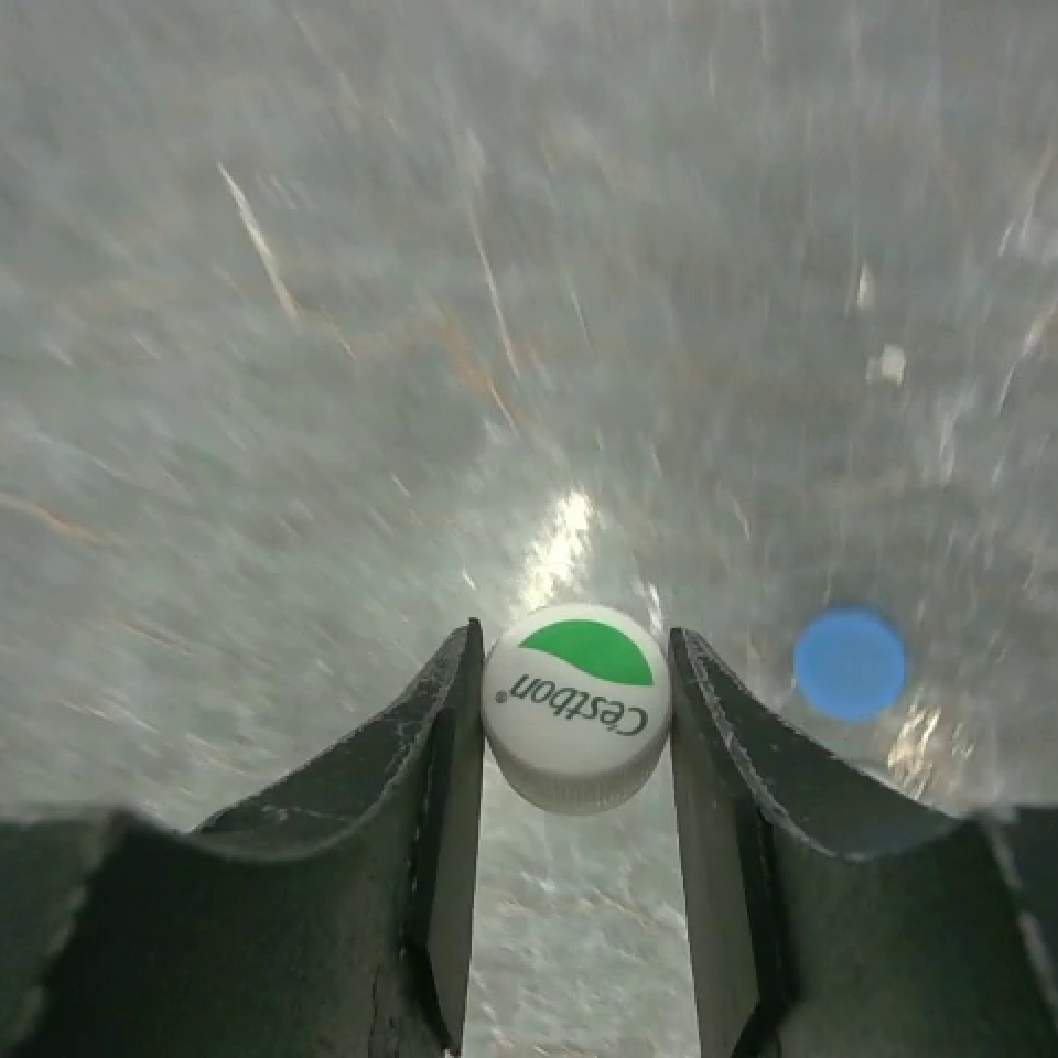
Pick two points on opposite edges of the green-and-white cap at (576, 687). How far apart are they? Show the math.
True size: about 3.3 cm
Endpoints: (576, 602), (576, 814)
Size in the image = 814 - 602 = 212 px
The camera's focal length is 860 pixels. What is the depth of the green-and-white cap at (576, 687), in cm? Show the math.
Depth = focal length * true size / size in the image = 860 * 3.3 / 212 = 13.4 cm
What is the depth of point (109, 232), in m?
0.342
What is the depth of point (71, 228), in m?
0.347
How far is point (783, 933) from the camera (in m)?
0.064
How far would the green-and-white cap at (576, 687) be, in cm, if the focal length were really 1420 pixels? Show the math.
Depth = focal length * true size / size in the image = 1420 * 3.3 / 212 = 22.1 cm
